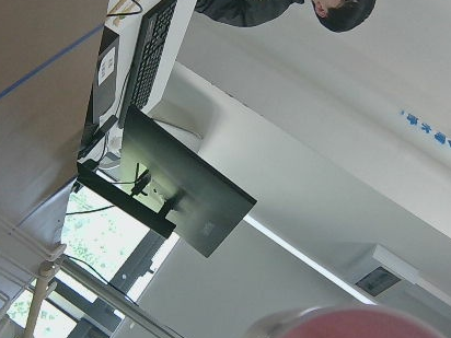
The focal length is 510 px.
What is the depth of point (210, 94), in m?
2.454
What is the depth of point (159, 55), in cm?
142.1
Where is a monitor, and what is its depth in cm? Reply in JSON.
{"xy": [184, 188], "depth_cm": 111.4}
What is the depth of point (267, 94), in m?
2.460
